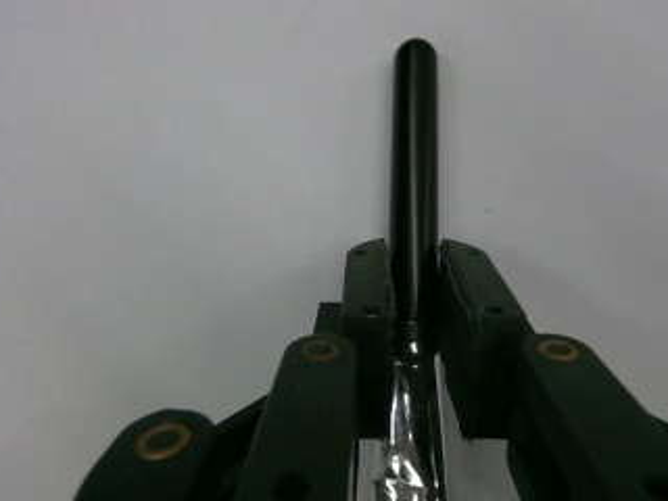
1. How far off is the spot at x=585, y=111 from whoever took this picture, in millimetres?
118 millimetres
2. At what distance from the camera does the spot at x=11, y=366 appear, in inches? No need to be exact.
5 inches
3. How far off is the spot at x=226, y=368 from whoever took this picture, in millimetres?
112 millimetres
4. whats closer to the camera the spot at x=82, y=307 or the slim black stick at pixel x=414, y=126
the slim black stick at pixel x=414, y=126
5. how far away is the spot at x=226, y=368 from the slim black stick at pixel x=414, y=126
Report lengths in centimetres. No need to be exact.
7 centimetres
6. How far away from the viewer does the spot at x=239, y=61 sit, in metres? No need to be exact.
0.13 metres
